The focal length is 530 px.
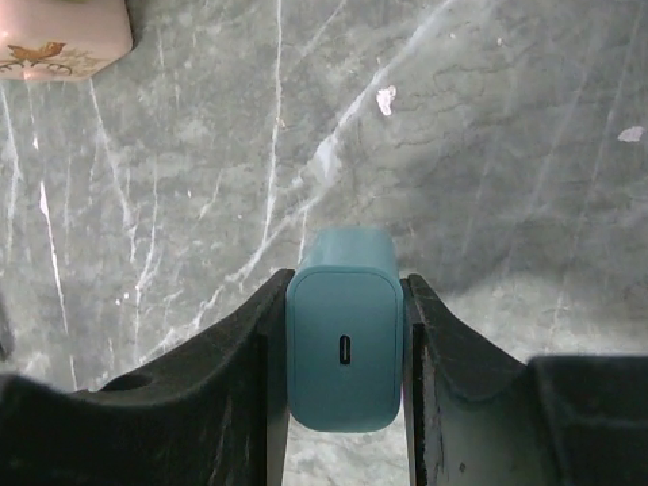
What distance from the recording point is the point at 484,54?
0.491ft

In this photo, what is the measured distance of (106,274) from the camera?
1.029ft

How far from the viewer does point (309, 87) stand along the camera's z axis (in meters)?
0.19

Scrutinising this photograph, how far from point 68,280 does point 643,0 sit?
33.6cm

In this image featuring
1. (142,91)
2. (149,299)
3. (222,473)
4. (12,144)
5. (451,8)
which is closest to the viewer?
(222,473)

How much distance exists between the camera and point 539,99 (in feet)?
0.47

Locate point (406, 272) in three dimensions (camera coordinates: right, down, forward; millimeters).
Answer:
(29, 10, 182)

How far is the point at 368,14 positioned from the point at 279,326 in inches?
4.30

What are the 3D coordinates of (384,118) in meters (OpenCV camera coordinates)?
(0.021, -0.042, 0.176)

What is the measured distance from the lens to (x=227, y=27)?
0.706 ft

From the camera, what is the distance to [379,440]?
204 millimetres

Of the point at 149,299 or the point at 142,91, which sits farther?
the point at 149,299

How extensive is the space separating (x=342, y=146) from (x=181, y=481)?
14.1 cm

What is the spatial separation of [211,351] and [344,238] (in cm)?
5.9

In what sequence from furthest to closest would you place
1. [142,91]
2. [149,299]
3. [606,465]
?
[149,299] → [142,91] → [606,465]

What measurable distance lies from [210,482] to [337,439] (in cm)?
15.3

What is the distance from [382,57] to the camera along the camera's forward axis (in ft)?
0.56

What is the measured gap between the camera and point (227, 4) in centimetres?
21.3

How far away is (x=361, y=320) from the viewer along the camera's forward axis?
0.12 meters

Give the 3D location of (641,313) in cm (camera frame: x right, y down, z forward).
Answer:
(8.5, 1.9, 13.6)

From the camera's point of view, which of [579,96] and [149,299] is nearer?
[579,96]

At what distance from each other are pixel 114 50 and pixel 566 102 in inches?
8.04

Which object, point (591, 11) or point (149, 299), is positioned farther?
point (149, 299)
